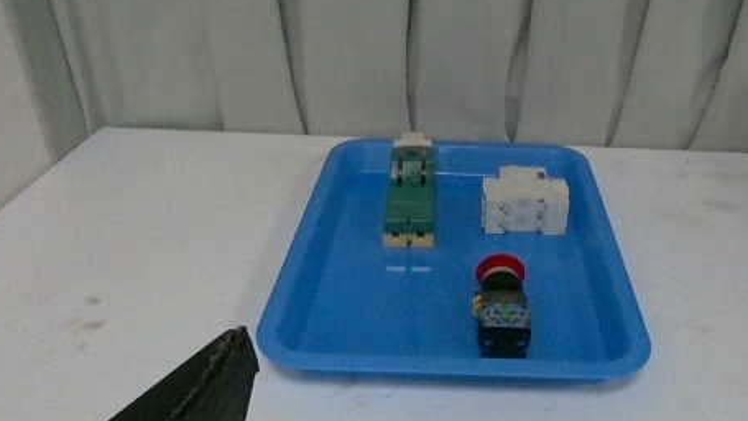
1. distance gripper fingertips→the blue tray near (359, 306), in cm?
41.4cm
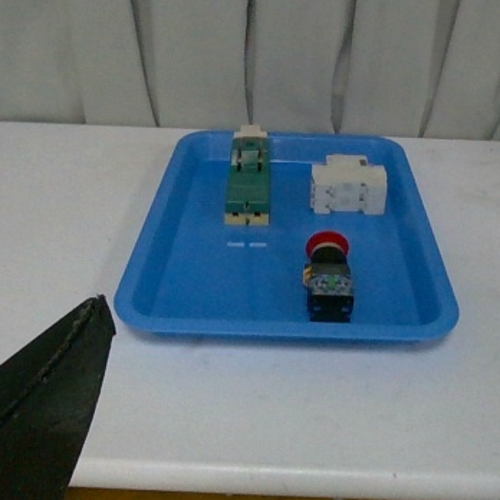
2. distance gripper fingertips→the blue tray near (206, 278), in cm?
41.3cm
